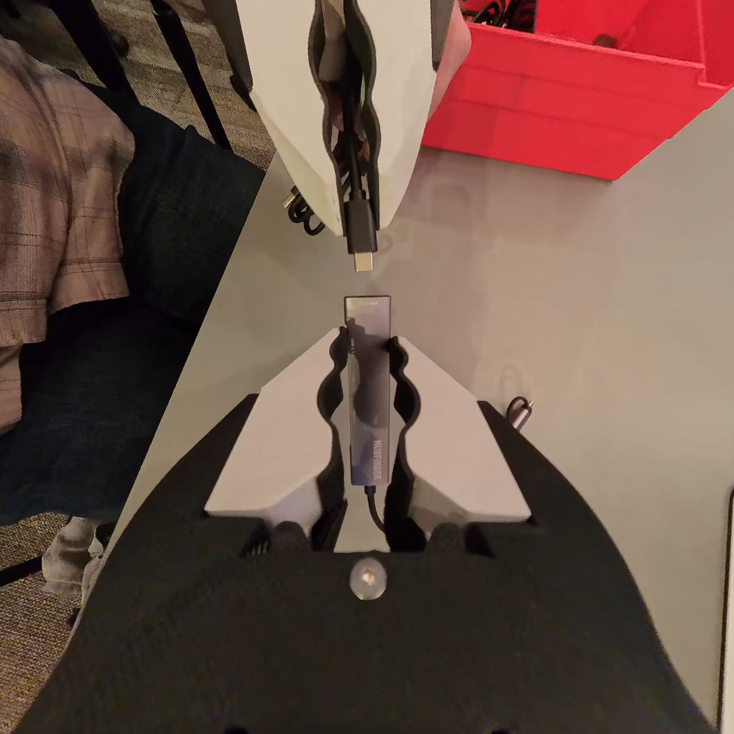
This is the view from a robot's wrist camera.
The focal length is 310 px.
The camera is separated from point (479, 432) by 8.2 centimeters.
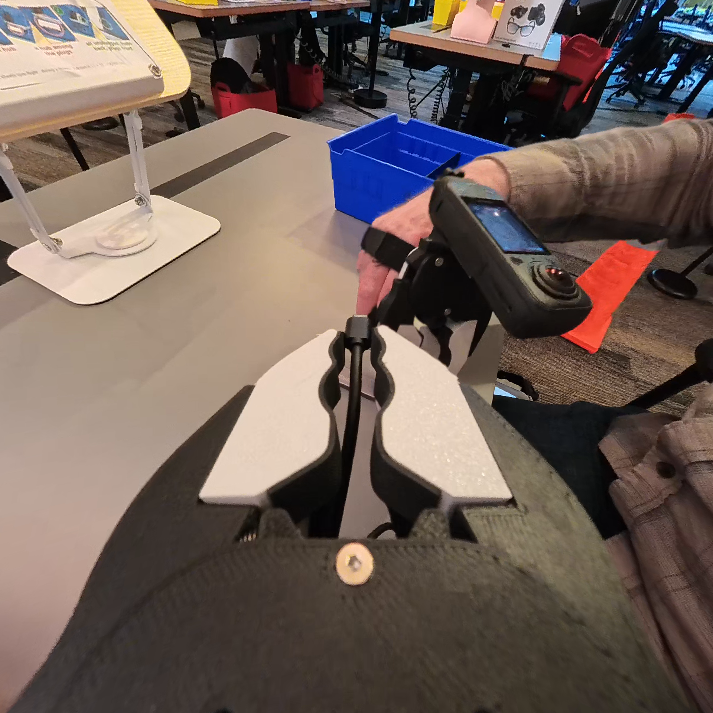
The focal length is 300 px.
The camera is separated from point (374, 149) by 54.2 centimeters.
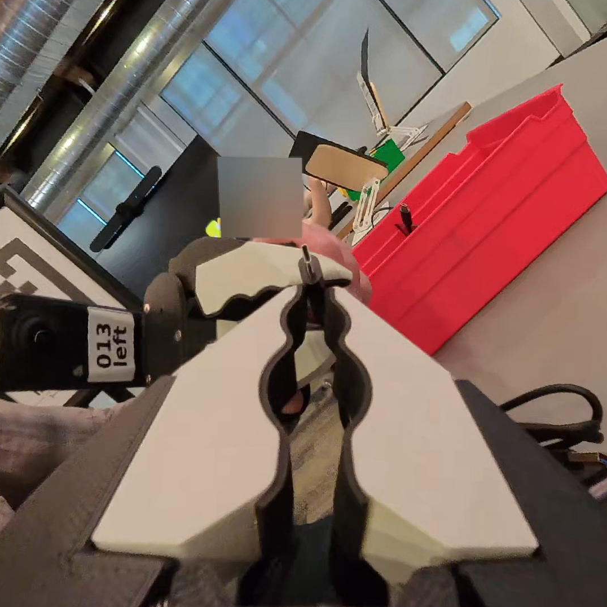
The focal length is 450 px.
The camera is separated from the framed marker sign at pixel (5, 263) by 67.2 centimeters.
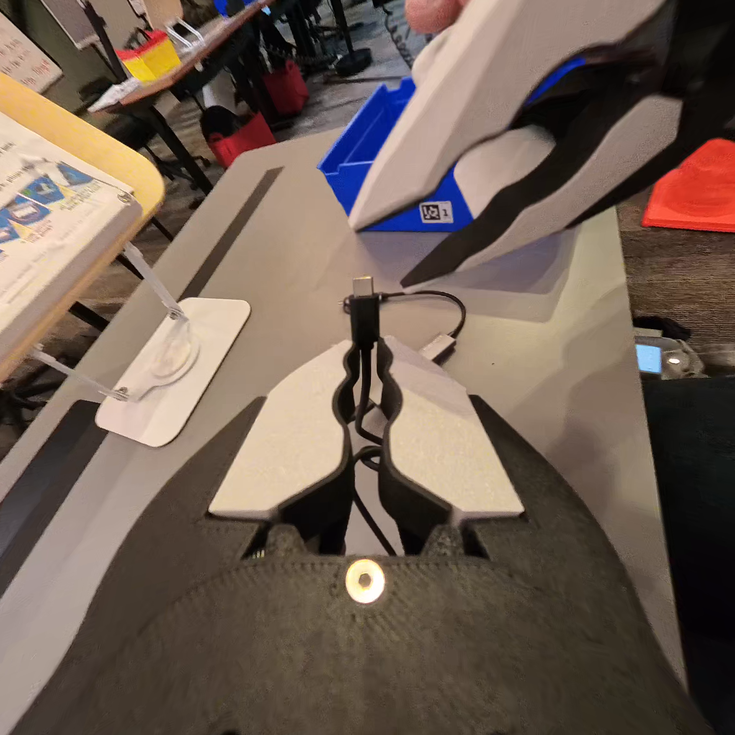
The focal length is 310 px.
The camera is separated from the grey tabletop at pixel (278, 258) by 49.4 centimeters.
